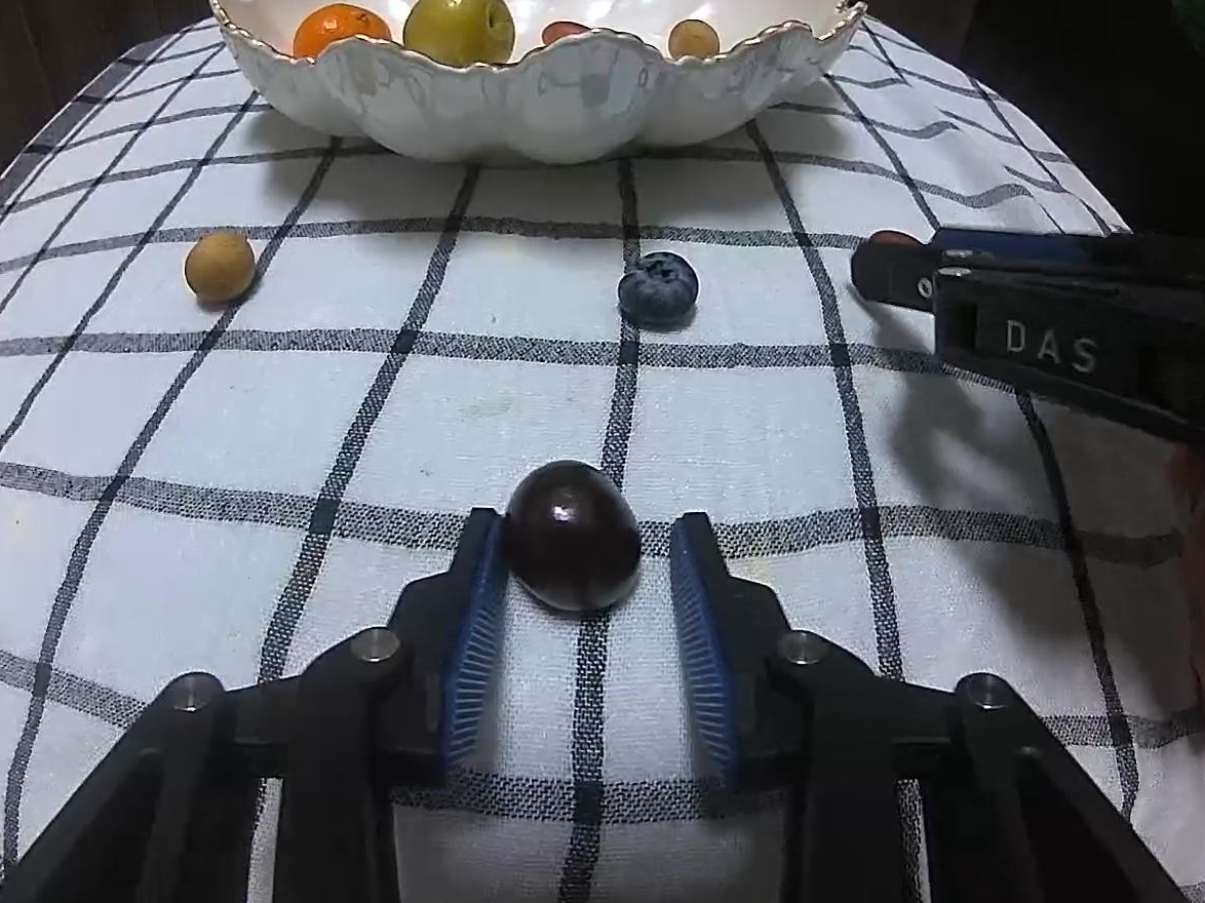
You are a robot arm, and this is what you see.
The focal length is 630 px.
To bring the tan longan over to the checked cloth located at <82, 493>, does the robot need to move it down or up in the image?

Down

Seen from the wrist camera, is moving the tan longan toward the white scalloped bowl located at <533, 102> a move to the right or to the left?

Right

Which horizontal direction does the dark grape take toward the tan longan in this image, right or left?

Left

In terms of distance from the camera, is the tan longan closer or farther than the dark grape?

Farther

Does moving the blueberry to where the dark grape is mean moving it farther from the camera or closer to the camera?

Closer

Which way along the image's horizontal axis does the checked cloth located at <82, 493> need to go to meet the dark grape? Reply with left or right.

Right

